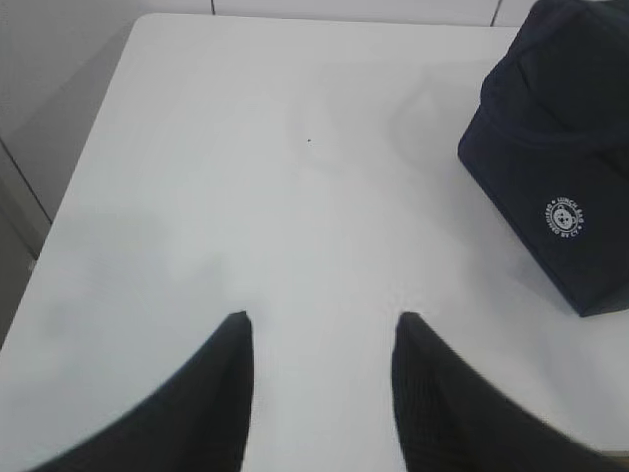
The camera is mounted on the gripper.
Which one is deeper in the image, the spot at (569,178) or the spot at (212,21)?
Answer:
spot at (212,21)
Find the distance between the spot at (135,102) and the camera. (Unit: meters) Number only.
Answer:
0.558
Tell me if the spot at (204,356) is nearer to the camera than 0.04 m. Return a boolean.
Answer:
False
